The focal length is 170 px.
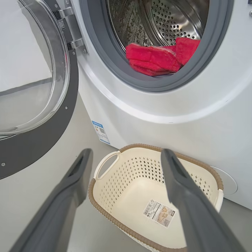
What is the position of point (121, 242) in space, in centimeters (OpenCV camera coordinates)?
(-1.3, 33.0, 45.4)

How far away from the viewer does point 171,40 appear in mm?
735

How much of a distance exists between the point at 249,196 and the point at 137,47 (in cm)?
47.4

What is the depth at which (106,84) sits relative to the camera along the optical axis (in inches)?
21.30

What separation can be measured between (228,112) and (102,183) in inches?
14.30

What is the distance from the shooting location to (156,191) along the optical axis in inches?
21.87

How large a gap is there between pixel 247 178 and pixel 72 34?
22.35 inches

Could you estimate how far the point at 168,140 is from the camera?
476 mm

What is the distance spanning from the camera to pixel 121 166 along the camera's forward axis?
0.545 metres

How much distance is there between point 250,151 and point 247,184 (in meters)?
0.106

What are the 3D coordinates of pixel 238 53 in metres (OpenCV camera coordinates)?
(0.177, -0.114, 0.277)

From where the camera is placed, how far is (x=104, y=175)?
48.8cm

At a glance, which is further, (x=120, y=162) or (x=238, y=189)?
(x=120, y=162)

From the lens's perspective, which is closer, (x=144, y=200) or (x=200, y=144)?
(x=200, y=144)

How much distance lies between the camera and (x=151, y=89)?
43.5 centimetres

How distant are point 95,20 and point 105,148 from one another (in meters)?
0.503

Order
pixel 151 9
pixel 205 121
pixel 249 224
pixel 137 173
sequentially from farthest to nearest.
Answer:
pixel 151 9 → pixel 137 173 → pixel 249 224 → pixel 205 121

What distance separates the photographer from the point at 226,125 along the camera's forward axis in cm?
34.0

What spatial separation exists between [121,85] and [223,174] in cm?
35.6

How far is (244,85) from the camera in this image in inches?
11.07

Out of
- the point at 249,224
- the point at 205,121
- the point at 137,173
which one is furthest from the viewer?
the point at 137,173

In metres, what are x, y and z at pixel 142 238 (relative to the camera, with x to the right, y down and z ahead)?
(0.034, 0.233, 0.334)

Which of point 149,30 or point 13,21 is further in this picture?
point 149,30
